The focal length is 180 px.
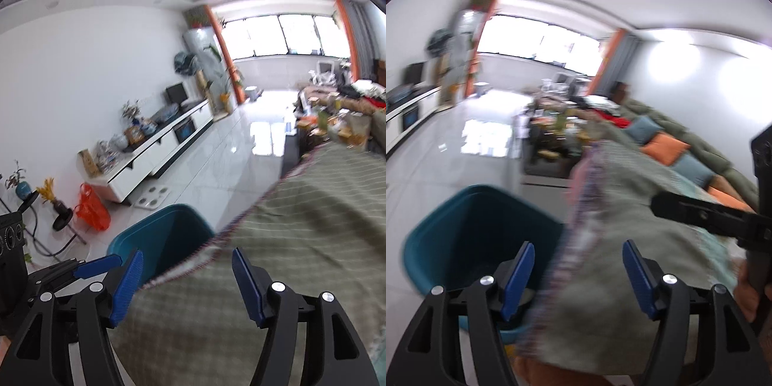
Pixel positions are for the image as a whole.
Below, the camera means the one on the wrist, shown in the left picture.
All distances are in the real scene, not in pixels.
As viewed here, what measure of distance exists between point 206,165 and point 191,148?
504mm

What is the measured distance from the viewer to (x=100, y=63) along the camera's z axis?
4.574ft

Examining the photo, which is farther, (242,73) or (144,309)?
(242,73)

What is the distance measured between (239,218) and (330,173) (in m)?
0.17

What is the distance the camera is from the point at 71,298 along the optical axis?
6.2 cm

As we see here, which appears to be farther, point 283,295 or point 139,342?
point 139,342

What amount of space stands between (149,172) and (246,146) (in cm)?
107.8

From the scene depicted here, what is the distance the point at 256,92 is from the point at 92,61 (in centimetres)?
312.3

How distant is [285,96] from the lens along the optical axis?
3224 millimetres

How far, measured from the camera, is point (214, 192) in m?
1.45

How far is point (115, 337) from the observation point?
0.14 metres

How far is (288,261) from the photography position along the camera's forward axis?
155 mm

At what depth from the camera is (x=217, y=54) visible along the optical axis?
2.39 meters

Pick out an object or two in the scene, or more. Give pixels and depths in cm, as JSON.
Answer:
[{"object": "long white TV cabinet", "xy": [160, 148], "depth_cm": 182.9}, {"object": "white scale", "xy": [152, 198], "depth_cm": 162.2}, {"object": "orange bag", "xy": [92, 212], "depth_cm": 136.3}, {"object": "green checked tablecloth", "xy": [322, 238], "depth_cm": 15.9}]

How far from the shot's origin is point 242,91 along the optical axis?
308.0 cm

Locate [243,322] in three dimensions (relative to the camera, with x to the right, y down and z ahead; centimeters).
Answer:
(4.5, 11.0, 12.3)

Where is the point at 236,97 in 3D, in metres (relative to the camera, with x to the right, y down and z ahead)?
(0.847, -1.855, 3.115)
